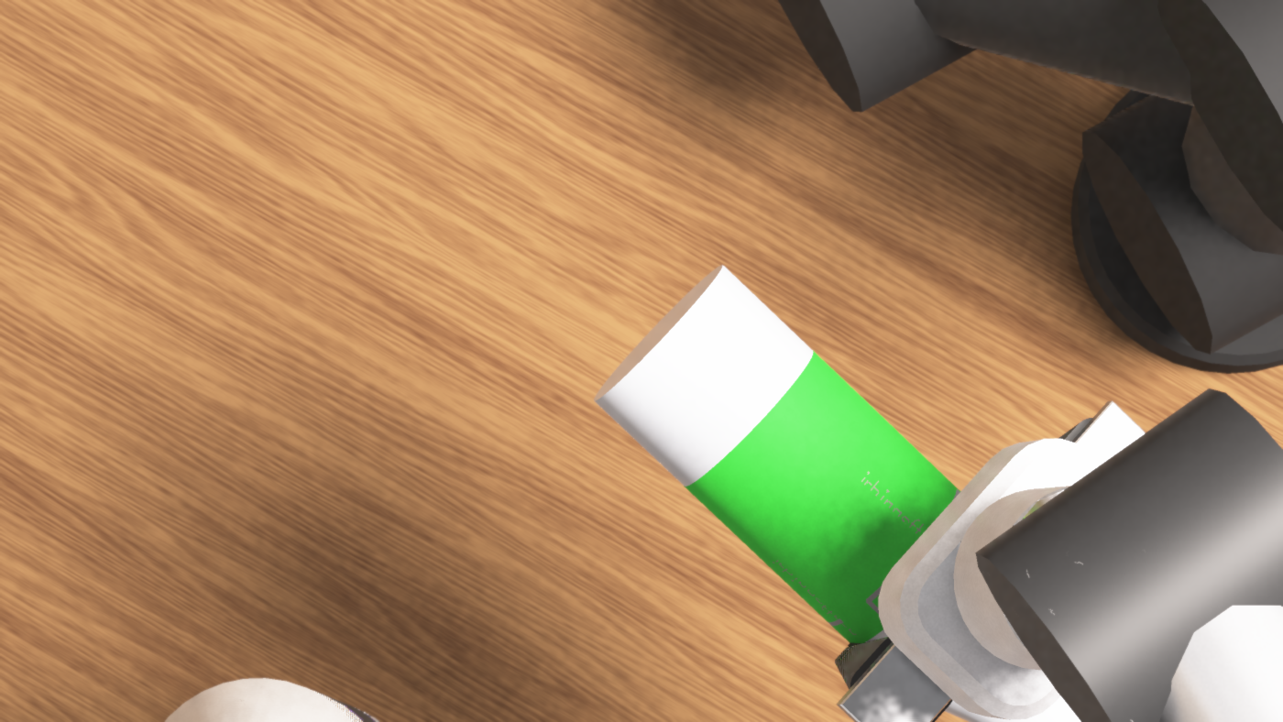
Give me the depth of pixel 663,215. [feet]
About 5.2 ft
What's the front-to-back distance from pixel 1107,444 to pixel 1081,60, relative to the camera? [feet]
About 0.7 ft
the depth at pixel 88,637? [feet]
About 5.1 ft
